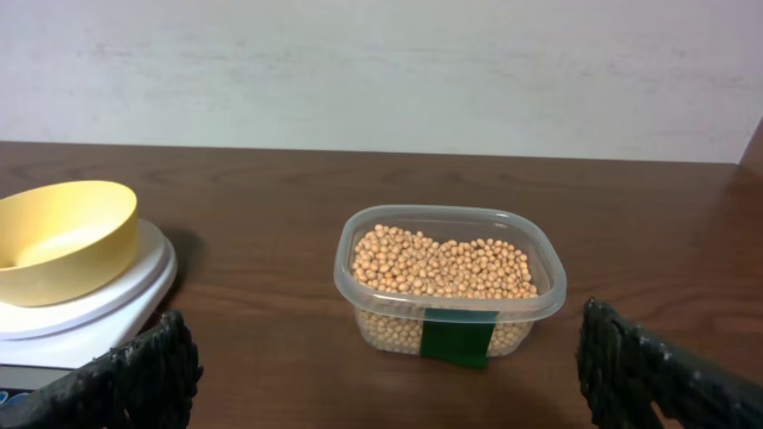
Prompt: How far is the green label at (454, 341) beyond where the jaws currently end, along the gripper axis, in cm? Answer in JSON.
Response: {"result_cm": 13.8}

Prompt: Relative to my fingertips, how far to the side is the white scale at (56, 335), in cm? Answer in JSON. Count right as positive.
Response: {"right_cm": -23.2}

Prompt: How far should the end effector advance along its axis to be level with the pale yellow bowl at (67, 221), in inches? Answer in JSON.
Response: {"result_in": 8.8}

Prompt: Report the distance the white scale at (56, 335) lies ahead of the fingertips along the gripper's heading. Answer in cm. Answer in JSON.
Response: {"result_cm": 14.0}

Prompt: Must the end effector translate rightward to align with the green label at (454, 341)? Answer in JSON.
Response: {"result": true}

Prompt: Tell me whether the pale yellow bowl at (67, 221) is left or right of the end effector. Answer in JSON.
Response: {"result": "left"}

